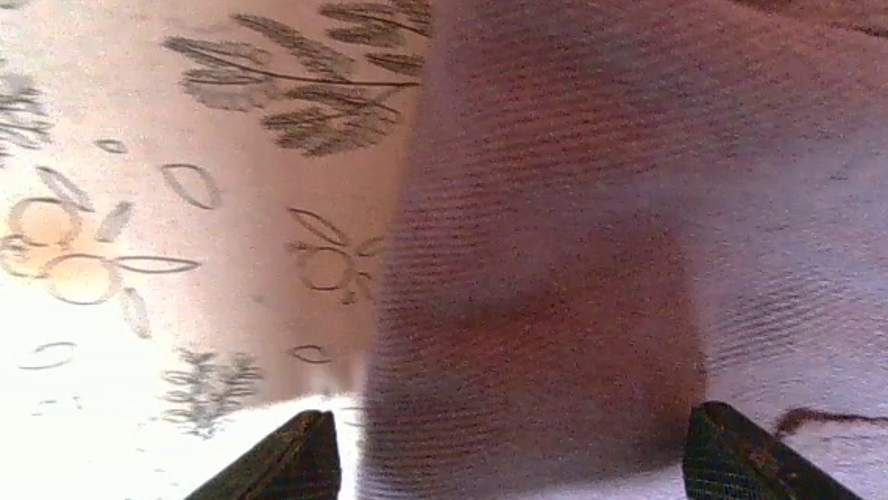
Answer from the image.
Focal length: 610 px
Could you estimate how far the cloth at x=703, y=174 is from the fingertips of the gripper?
A) 0.049m
B) 0.023m

A) 0.049m

